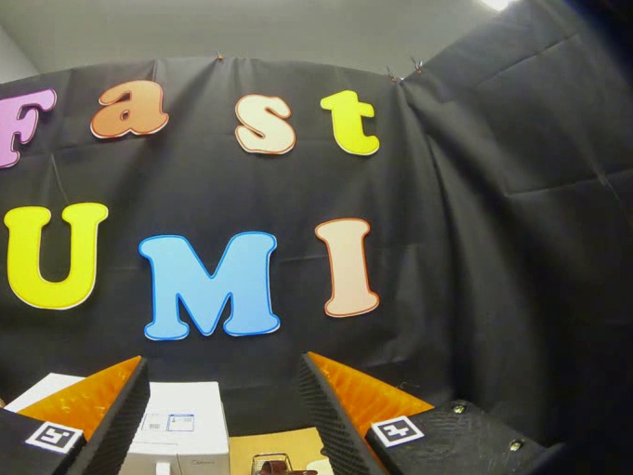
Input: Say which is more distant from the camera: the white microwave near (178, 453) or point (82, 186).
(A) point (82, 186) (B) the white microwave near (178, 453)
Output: A
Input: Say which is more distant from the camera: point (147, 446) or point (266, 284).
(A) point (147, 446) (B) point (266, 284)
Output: B
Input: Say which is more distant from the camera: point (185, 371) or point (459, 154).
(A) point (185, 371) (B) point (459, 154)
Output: B
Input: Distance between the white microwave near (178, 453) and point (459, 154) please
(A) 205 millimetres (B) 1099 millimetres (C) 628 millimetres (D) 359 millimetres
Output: B
